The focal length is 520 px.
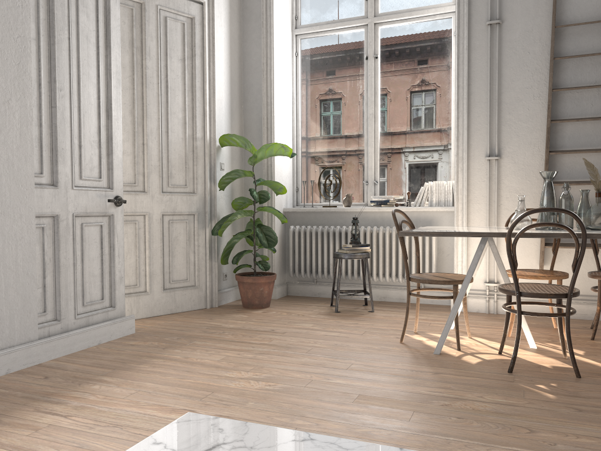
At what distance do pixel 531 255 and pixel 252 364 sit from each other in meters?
2.70

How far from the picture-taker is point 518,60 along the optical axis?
174 inches

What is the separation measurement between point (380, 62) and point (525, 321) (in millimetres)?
3129

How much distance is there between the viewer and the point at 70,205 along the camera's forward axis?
11.1 feet

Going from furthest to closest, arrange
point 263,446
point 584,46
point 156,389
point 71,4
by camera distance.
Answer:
point 584,46, point 71,4, point 156,389, point 263,446

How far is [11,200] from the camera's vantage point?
297cm

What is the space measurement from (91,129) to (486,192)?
10.6ft

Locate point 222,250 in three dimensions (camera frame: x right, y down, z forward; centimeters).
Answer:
(-77, 20, 510)

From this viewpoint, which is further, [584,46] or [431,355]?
[584,46]

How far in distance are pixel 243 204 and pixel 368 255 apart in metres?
1.30

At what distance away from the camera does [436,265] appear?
4.94m

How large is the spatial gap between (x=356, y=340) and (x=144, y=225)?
2.06 metres

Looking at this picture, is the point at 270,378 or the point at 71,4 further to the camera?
the point at 71,4

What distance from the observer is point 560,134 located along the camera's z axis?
14.2 ft

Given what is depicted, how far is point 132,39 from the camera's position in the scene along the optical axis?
4325 millimetres

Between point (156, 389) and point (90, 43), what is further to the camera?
point (90, 43)

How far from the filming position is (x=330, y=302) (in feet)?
17.0

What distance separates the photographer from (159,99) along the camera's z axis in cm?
448

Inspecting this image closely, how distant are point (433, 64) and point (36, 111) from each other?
12.1 ft

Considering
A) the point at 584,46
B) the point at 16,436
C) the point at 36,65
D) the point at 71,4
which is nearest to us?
the point at 16,436

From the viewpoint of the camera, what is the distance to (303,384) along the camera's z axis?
272cm

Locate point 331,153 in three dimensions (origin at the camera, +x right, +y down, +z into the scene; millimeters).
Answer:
(340, -827, 5636)

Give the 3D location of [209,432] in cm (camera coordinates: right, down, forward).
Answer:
(-21, 47, 121)
